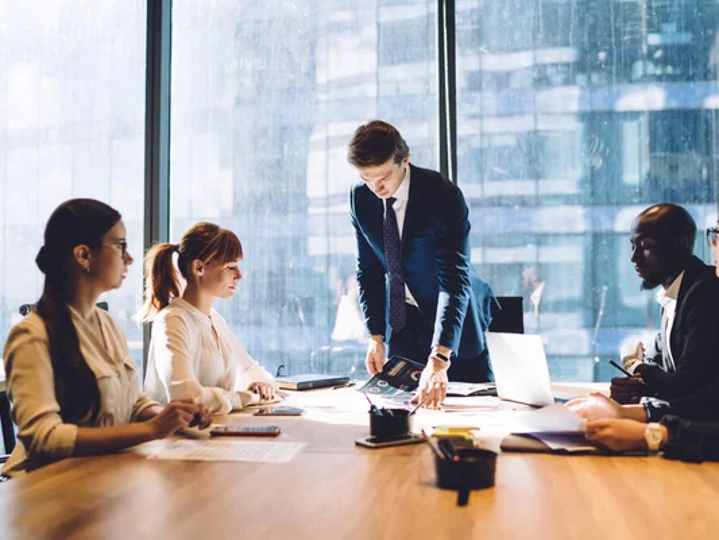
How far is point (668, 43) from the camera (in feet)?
12.0

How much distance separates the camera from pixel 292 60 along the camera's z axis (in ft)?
13.1

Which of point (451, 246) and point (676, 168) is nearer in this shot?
point (451, 246)

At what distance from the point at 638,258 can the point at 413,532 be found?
1.50 m

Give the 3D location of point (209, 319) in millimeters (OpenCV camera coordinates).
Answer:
(-501, 165, 2369)

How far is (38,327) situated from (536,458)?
1.14 meters

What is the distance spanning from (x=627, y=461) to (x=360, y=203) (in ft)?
5.36

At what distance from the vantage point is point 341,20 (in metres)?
3.94

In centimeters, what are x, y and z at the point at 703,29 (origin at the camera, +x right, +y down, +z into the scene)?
(180, -126, 365)

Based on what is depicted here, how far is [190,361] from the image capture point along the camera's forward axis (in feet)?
7.08

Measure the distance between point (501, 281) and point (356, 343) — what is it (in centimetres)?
87

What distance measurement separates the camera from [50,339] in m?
1.60

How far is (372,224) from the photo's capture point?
2843mm

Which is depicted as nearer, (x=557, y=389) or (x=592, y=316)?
(x=557, y=389)

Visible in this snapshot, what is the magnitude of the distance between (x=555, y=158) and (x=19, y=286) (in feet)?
9.86

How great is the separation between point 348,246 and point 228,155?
0.87m

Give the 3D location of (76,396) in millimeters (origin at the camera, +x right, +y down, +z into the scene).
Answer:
(-660, 294, 1656)

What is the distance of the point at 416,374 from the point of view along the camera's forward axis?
7.96ft

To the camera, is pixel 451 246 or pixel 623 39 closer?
pixel 451 246

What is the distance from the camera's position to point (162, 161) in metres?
3.93

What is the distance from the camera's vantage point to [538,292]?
12.4 feet
